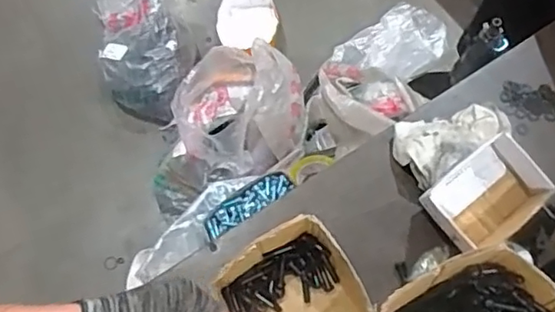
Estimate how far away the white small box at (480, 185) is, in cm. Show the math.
Opposite edges: (446, 236), (533, 161)
True size ≈ 13.3 cm
Size in the image = √((533 − 446)² + (236 − 161)²) = 115 px
Focal length ≈ 580 px
Depth = focal length × true size / size in the image = 580 × 13.3 / 115 = 67.1 cm
